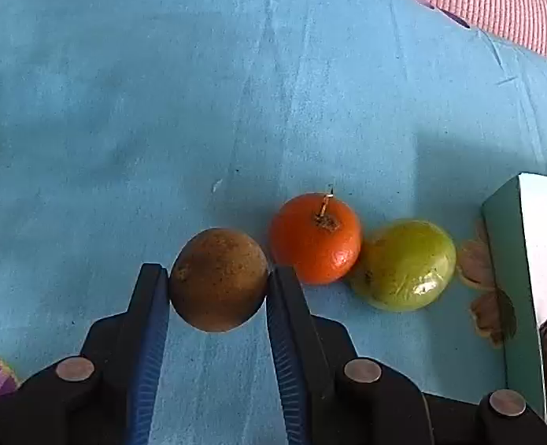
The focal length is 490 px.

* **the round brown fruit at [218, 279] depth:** 11.1 cm
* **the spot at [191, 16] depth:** 23.3 cm
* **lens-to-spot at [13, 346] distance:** 14.3 cm
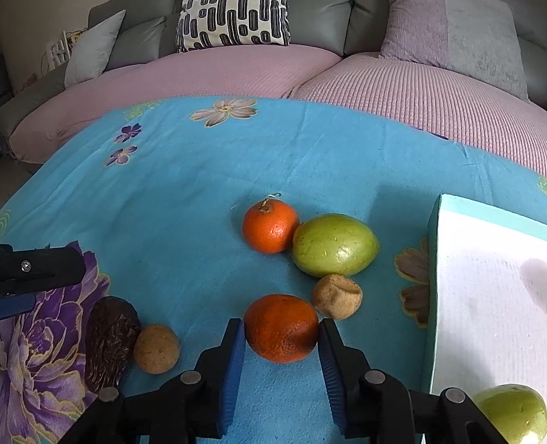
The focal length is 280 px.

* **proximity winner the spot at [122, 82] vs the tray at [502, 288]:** the tray at [502, 288]
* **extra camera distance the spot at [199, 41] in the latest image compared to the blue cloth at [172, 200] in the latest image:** 47.3 cm
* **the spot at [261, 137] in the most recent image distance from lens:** 26.6 cm
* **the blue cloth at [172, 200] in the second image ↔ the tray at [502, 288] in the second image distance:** 25.5 cm
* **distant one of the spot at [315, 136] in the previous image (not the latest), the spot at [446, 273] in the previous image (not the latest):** the spot at [315, 136] in the previous image (not the latest)
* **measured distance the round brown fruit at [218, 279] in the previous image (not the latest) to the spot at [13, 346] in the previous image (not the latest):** 8.6 cm
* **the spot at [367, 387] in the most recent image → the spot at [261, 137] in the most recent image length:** 24.4 cm
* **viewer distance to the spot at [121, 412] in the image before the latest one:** 7.2 cm
